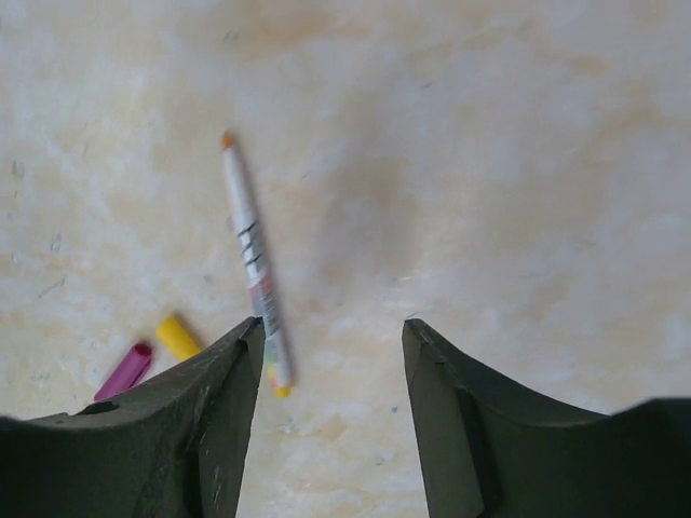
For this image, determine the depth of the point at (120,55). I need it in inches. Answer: 7.3 in.
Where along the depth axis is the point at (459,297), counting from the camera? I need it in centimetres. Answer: 21.4 cm.
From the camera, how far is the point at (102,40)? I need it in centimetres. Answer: 18.3 cm.
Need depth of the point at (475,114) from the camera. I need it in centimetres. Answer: 18.8 cm.
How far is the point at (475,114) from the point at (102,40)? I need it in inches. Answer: 6.6 in.
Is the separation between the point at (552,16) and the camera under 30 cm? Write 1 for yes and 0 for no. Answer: 1
